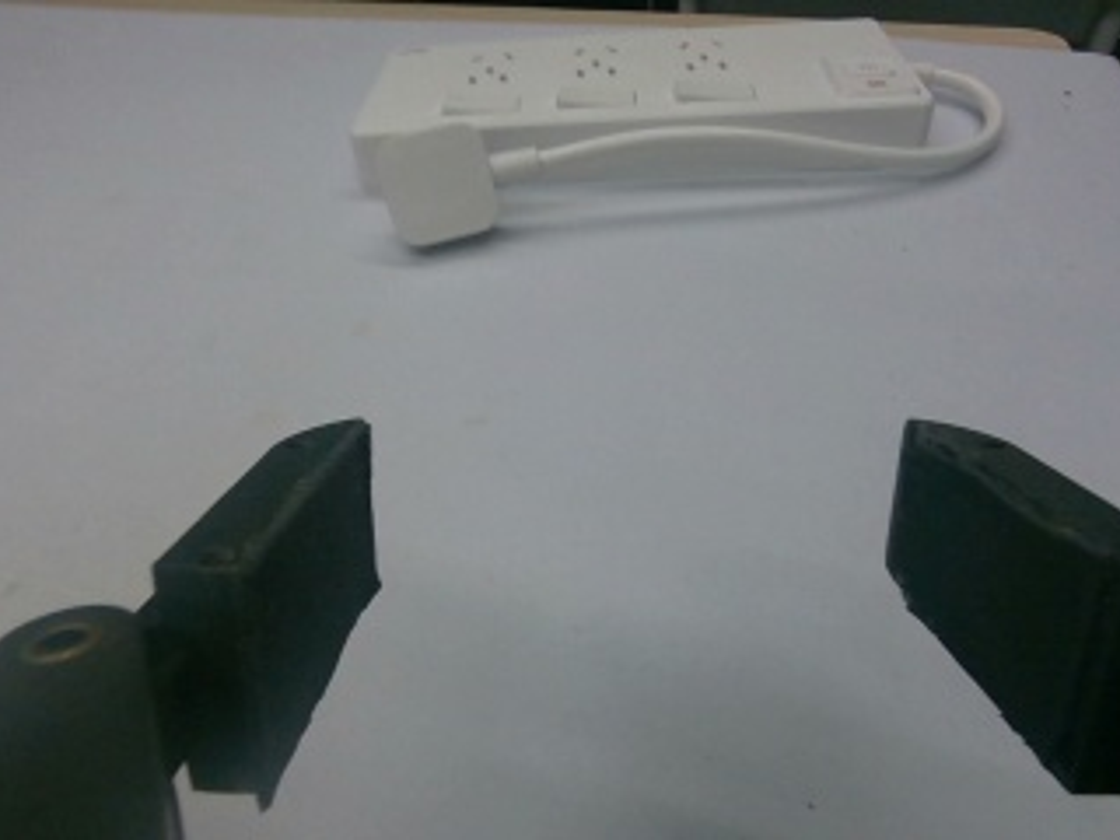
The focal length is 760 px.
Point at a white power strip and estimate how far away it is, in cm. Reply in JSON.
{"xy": [782, 96], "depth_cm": 27.9}
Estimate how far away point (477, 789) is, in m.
0.14
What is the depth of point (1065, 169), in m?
0.28
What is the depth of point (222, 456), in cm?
20.0
